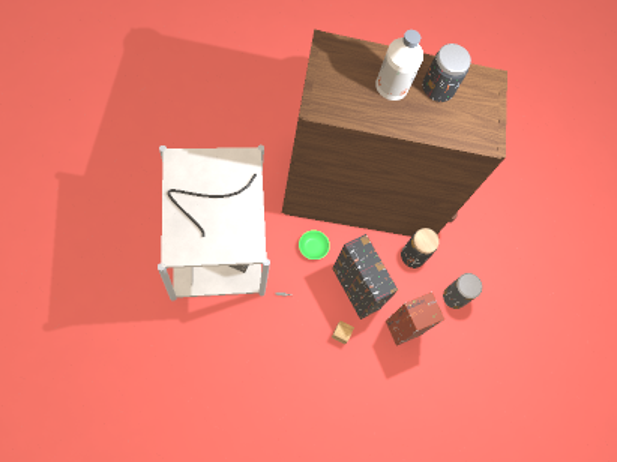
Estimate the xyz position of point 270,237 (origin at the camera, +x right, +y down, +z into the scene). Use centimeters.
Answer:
(-9.6, 1.7, 160.8)

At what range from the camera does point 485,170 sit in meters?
1.24

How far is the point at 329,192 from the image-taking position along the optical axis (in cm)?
146.3

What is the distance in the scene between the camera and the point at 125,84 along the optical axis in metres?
1.72

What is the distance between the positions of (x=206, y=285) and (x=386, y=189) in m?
0.50

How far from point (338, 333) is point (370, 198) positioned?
0.34m

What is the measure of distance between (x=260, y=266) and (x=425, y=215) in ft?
1.43

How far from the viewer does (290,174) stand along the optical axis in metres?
1.41

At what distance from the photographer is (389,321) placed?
5.020 ft

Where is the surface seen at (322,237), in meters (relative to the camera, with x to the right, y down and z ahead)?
(0.036, 0.017, 1.612)

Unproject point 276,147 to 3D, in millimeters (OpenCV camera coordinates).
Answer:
(-86, -230, 1699)

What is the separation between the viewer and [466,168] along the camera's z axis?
1251mm

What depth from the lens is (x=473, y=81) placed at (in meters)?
1.25

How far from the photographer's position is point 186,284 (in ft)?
5.03

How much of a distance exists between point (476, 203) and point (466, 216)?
0.183 feet

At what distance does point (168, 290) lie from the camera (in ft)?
4.70
